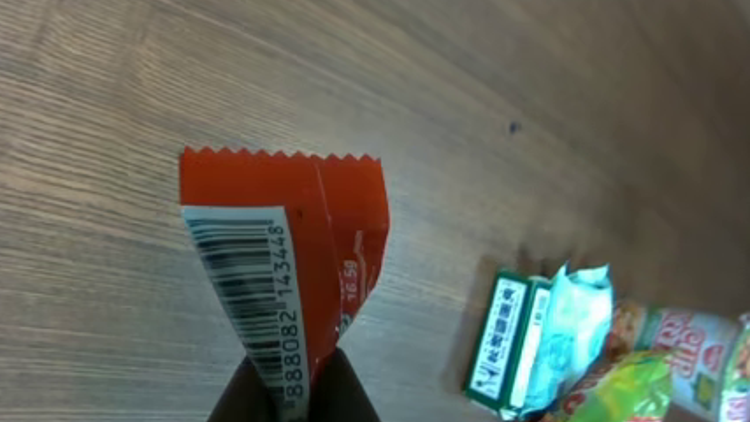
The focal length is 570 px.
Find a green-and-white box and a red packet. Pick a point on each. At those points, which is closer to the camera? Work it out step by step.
Green-and-white box: pixel (497, 378), depth ≈ 39.7 cm
Red packet: pixel (287, 217), depth ≈ 8.9 cm
Comparison: 8.9 < 39.7
Closer: red packet
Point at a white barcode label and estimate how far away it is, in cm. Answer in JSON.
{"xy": [239, 234], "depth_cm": 8.6}
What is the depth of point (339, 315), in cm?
8.8
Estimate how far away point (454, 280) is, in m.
0.393
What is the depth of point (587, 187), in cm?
47.8
